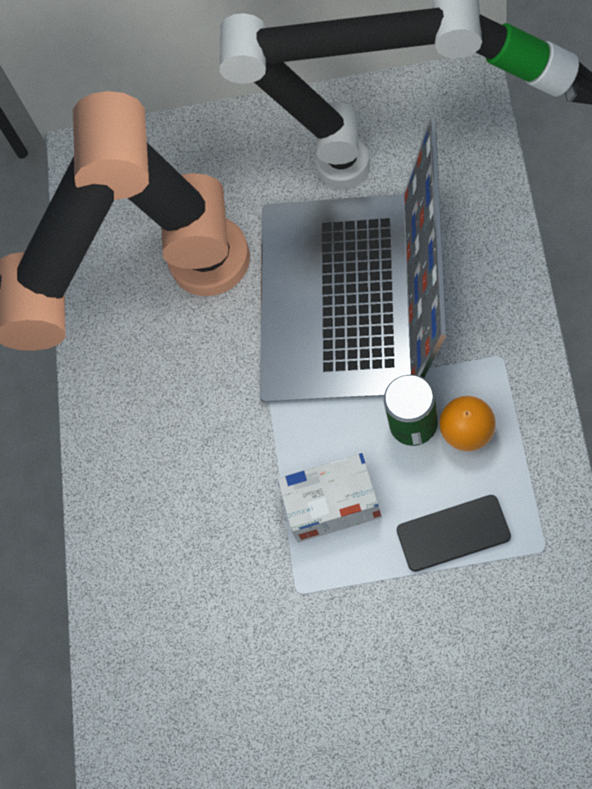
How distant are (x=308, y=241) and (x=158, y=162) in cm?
34.2

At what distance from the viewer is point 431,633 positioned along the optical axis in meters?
1.826

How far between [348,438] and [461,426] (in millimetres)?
188

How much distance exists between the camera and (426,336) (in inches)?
72.73

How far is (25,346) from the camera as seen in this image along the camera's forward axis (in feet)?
6.208

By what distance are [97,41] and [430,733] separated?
118.0cm

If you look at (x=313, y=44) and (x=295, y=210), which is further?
(x=295, y=210)

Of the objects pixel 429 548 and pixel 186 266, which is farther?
pixel 186 266

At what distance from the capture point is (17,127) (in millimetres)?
3158

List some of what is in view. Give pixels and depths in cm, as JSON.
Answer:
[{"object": "box", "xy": [329, 498], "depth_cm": 185.7}, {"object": "phone", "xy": [453, 533], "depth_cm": 186.5}]

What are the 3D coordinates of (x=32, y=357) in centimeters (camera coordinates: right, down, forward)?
(-59.6, -8.3, 290.9)

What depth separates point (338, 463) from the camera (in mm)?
1875

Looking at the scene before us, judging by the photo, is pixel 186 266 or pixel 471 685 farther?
pixel 186 266

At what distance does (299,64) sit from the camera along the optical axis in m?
2.160

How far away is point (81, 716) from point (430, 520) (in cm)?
58.0

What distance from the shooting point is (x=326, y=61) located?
216.0 centimetres

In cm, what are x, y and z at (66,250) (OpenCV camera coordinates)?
(-32.3, -20.3, 181.1)

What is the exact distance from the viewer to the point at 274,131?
218.4cm
